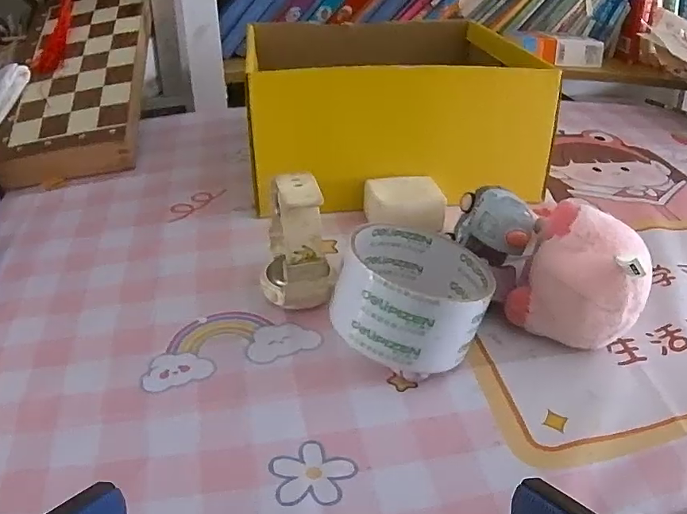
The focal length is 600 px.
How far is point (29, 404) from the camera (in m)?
0.306
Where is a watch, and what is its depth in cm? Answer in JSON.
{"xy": [296, 240], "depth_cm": 31.8}
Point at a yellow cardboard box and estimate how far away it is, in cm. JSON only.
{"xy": [399, 129], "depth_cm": 41.4}
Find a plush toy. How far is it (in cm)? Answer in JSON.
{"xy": [586, 280], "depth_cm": 29.3}
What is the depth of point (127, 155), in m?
0.521
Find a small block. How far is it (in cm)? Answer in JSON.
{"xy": [403, 201], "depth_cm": 41.4}
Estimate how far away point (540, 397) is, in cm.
30.2
